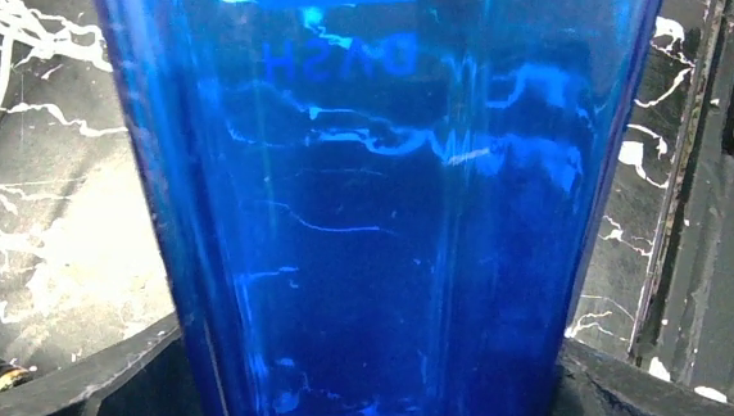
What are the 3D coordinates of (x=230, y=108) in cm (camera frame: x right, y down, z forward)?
(-1.6, -1.1, 6.5)

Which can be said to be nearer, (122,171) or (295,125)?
(295,125)

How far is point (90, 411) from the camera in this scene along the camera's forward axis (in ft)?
0.25

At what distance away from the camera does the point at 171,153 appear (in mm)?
68

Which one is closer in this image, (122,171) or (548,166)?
(548,166)

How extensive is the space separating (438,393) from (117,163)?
23.0 centimetres

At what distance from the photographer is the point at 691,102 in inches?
11.96

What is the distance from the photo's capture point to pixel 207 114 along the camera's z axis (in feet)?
0.21

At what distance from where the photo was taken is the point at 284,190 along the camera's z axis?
7.0 centimetres

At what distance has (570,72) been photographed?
0.212 ft

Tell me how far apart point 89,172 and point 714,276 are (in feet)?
1.03

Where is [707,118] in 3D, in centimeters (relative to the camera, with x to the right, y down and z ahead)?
(18.4, -4.8, 30.2)

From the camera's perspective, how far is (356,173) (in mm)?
69

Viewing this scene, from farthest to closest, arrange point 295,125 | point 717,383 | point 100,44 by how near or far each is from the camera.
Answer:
1. point 100,44
2. point 717,383
3. point 295,125

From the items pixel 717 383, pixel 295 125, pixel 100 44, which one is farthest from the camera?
pixel 100 44

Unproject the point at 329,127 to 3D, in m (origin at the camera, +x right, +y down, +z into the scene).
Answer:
(-0.004, -0.009, 0.066)

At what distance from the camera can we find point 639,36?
2.56 inches

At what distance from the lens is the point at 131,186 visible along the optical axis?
0.27 m

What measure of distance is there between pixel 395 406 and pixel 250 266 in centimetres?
3.4

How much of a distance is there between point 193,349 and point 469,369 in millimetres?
43

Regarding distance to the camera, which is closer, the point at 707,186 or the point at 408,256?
the point at 408,256

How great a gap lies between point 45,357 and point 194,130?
0.23 m

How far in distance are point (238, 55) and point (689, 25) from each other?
335 millimetres
